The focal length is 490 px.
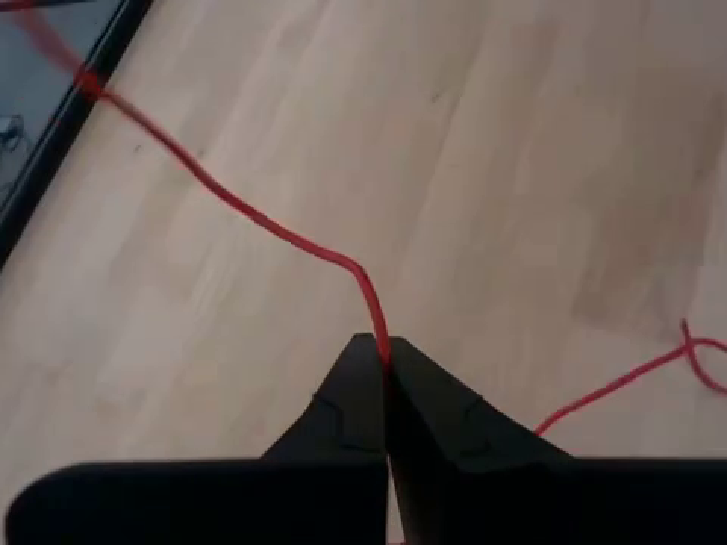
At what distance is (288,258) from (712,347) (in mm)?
210

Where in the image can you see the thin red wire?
(252, 215)

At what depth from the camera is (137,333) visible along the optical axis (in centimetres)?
31.4

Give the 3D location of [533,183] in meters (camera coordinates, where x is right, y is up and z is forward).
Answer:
(0.087, 0.045, 0.255)

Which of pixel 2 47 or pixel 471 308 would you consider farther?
pixel 2 47

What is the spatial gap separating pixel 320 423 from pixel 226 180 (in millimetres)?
298

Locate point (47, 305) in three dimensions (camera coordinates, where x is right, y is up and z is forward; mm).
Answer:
(-238, -25, 357)

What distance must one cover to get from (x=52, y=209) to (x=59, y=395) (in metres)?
0.17

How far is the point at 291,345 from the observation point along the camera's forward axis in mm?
269

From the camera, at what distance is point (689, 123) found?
23.8 cm

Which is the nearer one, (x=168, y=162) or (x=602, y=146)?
(x=602, y=146)

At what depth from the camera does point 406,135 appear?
0.30m

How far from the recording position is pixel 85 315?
0.34 meters

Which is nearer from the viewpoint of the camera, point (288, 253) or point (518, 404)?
point (518, 404)

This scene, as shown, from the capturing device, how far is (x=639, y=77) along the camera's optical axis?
25.6 centimetres

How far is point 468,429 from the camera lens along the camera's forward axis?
0.07 meters

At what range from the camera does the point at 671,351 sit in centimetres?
20.4

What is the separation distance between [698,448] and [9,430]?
39.6cm
